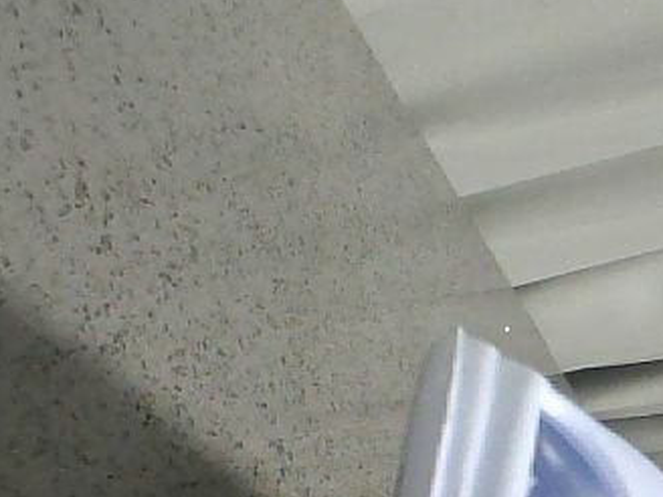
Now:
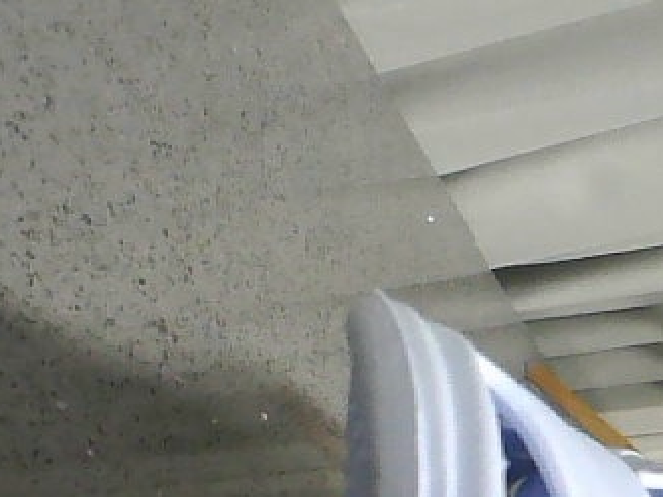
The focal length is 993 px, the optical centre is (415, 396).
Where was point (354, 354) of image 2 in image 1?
moved
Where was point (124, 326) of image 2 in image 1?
[248, 447]
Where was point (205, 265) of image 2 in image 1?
[314, 387]
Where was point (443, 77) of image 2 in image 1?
[520, 198]
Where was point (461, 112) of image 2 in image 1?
[537, 229]
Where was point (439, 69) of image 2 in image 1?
[516, 191]
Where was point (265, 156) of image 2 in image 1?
[364, 283]
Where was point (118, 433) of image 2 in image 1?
out of view
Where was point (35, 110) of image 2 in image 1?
[181, 259]
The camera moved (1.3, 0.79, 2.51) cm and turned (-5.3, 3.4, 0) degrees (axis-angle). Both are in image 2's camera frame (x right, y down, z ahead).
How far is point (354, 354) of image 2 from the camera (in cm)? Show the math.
Match in image 1: it moved, so can't triangulate
Estimated depth: about 12.1 cm
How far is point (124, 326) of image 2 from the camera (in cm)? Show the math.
Match in image 1: (248, 447)
Lens distortion: small
Without the rotation = (248, 447) rotated by (5.3, -3.4, 0) degrees = (187, 355)
Disparity in x = 187 - 124 = 63 px
Pixels from centre = 187 - 415 = -228 px
Depth = (focal length * move right - pixels from centre * move ahead) / disparity = (993 * 1.3 - (-228) * 2.51) / 63 = (1290.9 - (-572.28)) / 63 = 1863.18 / 63 = 29.6 cm
